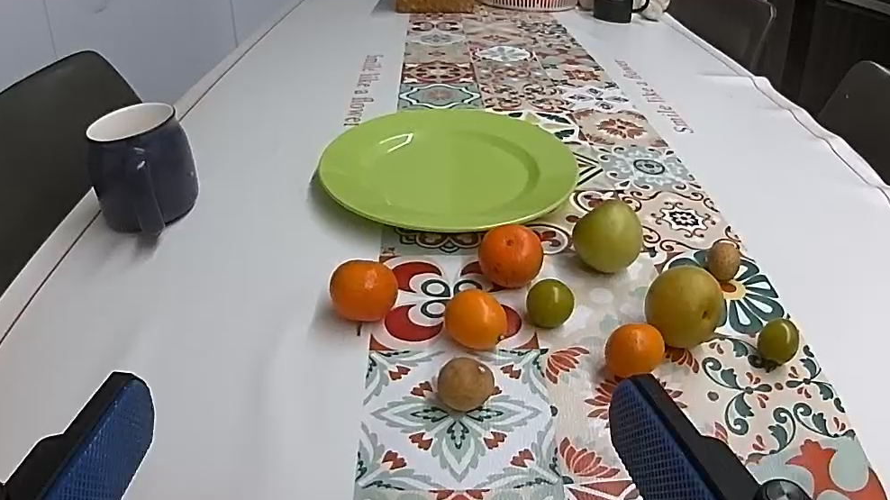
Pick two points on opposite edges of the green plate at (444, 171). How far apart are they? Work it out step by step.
True span ≈ 22.0 cm
Edge pixels: (317, 170), (576, 170)
Span in pixels = 576 - 317 = 259 px
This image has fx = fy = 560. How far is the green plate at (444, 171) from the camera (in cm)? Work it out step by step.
Depth = focal length × true span / span in pixels = 560 × 22.0 / 259 = 47.6 cm
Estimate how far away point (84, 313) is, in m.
0.350
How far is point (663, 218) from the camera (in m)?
0.416
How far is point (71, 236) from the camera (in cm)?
43.4
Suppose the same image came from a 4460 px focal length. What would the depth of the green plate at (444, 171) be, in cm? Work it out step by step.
Depth = focal length × true span / span in pixels = 4460 × 22.0 / 259 = 378.8 cm
